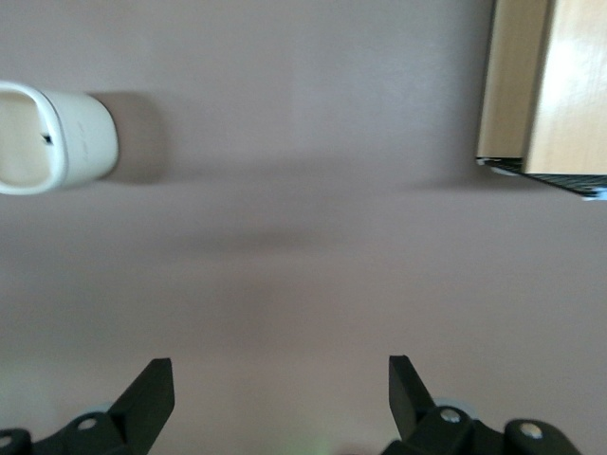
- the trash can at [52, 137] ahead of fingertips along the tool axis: 28cm
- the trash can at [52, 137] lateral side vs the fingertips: left
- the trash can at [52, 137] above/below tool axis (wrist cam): up 12cm
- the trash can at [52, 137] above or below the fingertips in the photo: above
